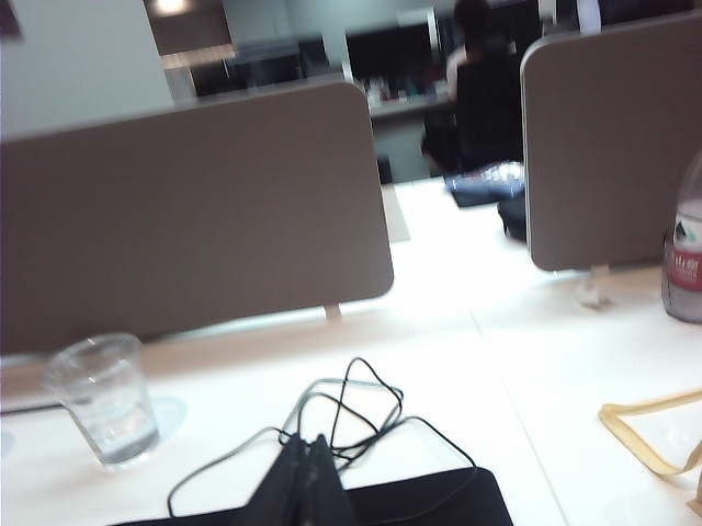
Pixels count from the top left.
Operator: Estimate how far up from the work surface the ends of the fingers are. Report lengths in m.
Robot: 0.295 m.
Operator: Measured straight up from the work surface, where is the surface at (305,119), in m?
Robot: 0.296 m.
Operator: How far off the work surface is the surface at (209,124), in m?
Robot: 0.309 m.
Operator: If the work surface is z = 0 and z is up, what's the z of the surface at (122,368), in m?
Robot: 0.113 m.
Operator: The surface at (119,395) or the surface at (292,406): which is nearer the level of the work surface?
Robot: The surface at (292,406).
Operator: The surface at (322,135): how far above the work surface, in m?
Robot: 0.272 m.
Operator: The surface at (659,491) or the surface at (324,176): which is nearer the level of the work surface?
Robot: The surface at (659,491).
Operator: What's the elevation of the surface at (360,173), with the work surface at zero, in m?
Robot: 0.214 m.
